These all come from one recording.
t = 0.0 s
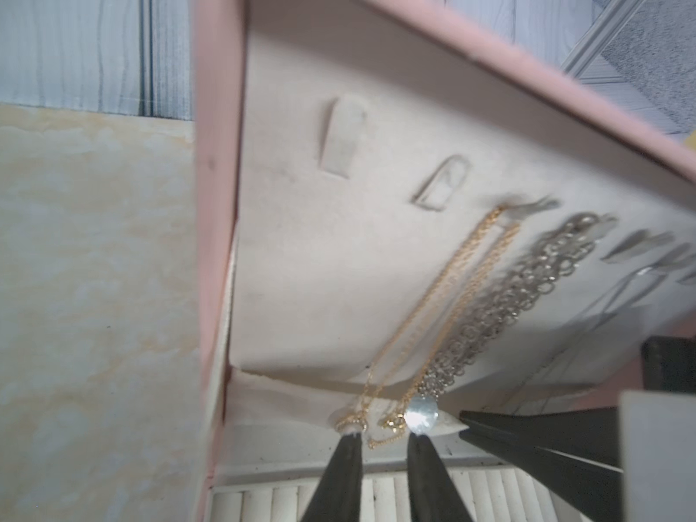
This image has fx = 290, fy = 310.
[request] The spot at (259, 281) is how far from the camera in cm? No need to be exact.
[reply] 9 cm.
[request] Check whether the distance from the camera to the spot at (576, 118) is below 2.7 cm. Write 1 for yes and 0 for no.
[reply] 0
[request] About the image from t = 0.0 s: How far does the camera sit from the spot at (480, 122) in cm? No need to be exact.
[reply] 6 cm.
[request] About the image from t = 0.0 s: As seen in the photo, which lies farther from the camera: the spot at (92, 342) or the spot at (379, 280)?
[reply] The spot at (92, 342).
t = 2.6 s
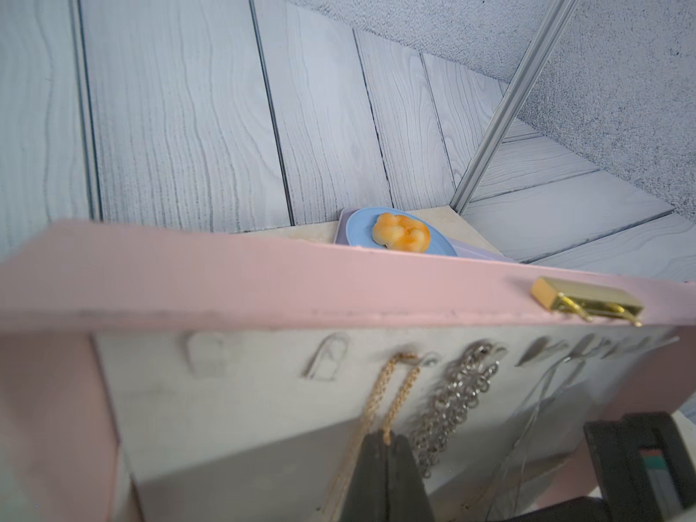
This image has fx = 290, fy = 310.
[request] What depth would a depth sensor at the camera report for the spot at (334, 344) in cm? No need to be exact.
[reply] 8 cm.
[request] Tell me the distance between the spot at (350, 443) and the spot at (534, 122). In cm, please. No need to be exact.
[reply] 68 cm.
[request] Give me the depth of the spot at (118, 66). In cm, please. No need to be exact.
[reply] 28 cm.
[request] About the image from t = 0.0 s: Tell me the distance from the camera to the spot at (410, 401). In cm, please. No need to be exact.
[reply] 13 cm.
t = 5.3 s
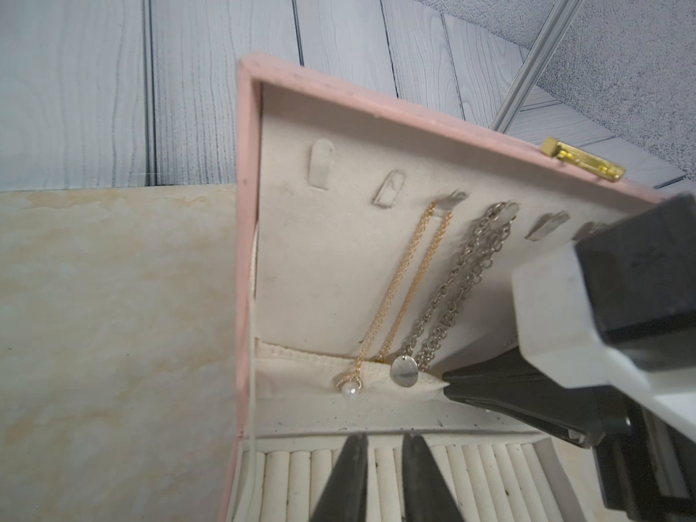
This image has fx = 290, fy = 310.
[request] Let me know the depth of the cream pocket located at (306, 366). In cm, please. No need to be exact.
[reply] 16 cm.
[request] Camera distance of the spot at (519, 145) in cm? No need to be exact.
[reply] 10 cm.
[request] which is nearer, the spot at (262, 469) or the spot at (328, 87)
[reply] The spot at (328, 87).
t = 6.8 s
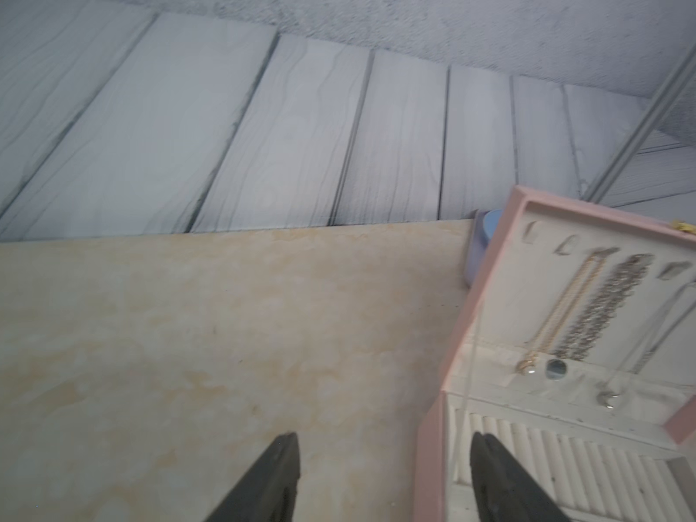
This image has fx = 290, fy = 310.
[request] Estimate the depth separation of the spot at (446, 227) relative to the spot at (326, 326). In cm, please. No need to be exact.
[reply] 19 cm.
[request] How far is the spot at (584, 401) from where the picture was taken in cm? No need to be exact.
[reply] 25 cm.
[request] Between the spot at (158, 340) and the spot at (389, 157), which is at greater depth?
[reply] The spot at (389, 157).
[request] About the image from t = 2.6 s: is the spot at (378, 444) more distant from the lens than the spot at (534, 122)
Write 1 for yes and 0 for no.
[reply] 0
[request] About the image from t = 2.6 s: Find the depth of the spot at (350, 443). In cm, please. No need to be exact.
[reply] 10 cm.
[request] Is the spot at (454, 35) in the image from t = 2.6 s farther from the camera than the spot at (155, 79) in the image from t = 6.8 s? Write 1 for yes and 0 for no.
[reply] 1
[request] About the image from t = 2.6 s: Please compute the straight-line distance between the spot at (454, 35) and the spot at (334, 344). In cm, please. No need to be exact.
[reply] 52 cm.
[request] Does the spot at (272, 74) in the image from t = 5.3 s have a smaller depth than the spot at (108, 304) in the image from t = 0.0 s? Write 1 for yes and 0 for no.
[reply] 1
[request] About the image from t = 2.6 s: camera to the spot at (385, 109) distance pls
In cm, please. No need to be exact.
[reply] 44 cm.
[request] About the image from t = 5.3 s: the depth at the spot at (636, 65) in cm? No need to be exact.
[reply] 47 cm.
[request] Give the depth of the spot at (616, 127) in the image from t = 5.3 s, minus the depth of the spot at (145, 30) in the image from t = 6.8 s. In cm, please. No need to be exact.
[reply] 14 cm.
